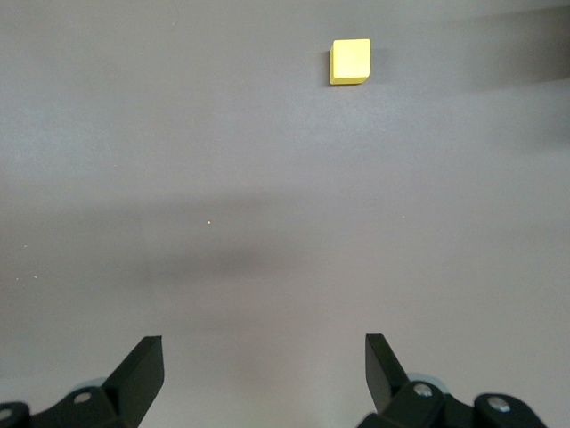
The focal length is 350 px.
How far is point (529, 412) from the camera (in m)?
0.095
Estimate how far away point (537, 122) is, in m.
0.517
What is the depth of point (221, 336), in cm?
59.3
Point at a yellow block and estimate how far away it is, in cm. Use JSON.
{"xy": [349, 53], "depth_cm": 46.4}
